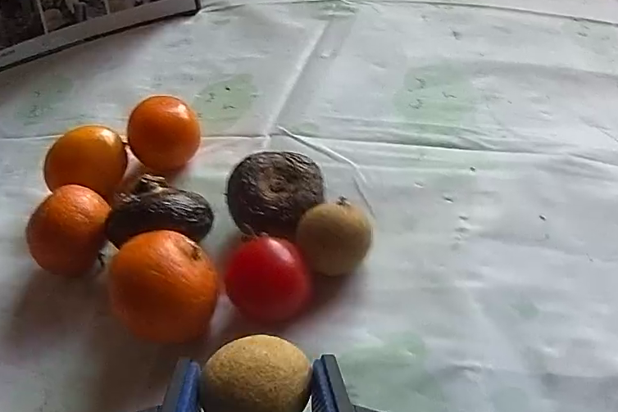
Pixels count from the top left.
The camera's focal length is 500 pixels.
Suppose an object were set at the exact midpoint of the small brown fruit seen at column 258, row 377 and the larger orange seen at column 162, row 277. Would it show up right of the small brown fruit seen at column 258, row 377 in the image? Answer in JSON.
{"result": "no"}
If the larger orange seen at column 162, row 277 were moved halfway toward the small brown fruit seen at column 258, row 377, would it then be right of the small brown fruit seen at column 258, row 377 in the camera's view? Answer in JSON.
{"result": "no"}
